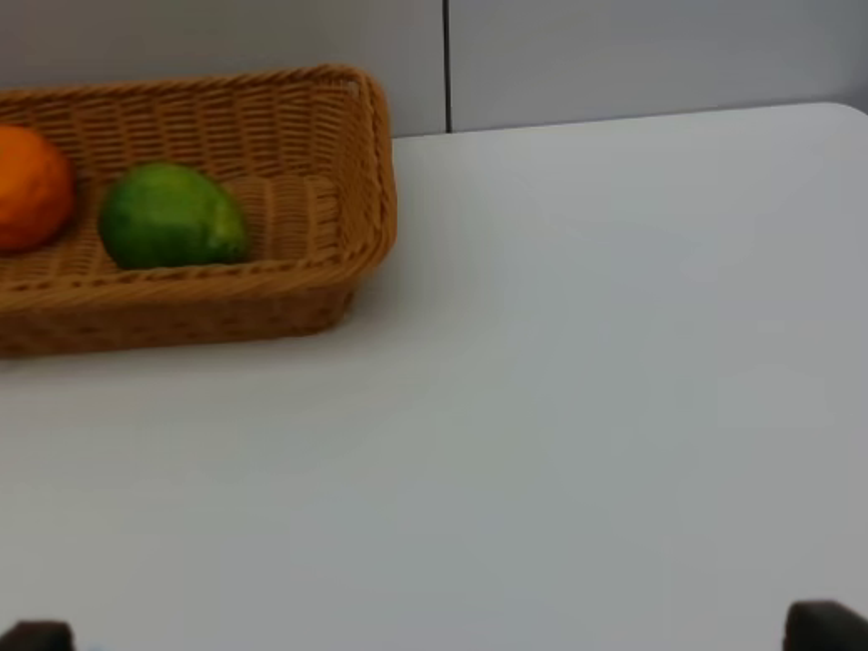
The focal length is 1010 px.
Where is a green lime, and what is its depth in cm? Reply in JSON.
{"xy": [169, 216], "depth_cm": 54.7}
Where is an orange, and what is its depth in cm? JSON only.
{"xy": [5, 182], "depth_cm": 57.8}
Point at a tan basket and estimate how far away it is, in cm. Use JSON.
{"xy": [294, 141], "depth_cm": 66.1}
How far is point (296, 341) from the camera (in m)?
0.566
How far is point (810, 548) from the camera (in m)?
0.456
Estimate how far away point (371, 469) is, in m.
0.499
